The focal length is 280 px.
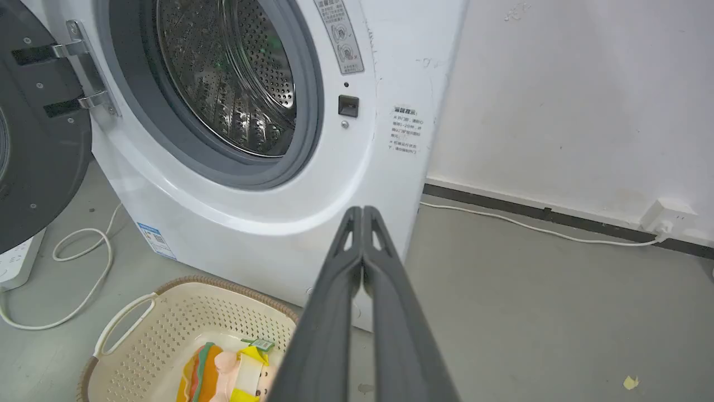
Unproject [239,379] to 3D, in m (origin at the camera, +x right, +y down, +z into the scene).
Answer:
(-0.190, 0.298, 0.436)

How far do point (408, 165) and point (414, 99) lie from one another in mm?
71

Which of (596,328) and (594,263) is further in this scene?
(594,263)

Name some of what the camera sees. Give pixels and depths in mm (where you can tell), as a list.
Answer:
- basket (167,329): 500 mm
- looped cord (111,255)
- power strip (17,263)

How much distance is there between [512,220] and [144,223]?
0.99 m

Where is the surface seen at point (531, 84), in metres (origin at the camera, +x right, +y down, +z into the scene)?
(0.437, -0.280, 0.663)

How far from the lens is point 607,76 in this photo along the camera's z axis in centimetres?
60.1

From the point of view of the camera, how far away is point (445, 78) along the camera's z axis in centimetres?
23.6

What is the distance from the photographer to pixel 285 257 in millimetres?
484

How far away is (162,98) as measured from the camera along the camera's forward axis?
446 millimetres

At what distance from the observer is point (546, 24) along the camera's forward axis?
1.931 feet

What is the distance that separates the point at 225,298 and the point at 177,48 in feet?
1.45

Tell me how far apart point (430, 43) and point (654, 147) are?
0.81m

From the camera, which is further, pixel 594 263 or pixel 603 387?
pixel 594 263

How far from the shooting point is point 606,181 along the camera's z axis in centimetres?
72.4

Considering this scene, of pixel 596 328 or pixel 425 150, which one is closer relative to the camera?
pixel 425 150

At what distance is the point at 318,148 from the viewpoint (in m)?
0.35

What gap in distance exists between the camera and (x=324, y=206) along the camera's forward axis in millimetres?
400
